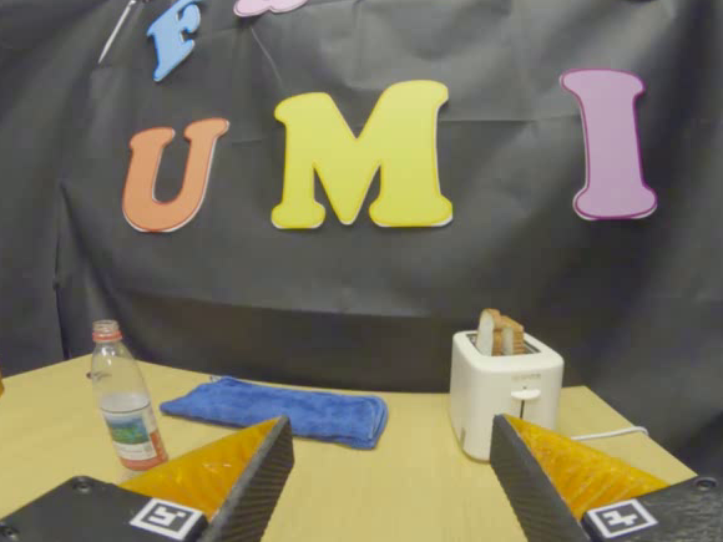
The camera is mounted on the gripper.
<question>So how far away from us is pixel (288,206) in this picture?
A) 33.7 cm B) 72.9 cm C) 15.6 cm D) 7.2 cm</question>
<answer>B</answer>
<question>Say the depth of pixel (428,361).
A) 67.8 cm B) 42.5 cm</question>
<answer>A</answer>
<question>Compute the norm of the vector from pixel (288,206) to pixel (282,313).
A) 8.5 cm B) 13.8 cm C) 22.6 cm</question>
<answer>C</answer>
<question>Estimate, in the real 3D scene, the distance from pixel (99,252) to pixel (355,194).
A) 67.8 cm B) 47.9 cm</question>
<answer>A</answer>
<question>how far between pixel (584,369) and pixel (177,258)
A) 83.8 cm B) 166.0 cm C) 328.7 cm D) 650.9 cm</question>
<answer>A</answer>
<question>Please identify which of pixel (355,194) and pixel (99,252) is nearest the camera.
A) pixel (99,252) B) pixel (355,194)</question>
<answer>B</answer>
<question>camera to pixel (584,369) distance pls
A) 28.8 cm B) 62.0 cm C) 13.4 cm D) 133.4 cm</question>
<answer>B</answer>
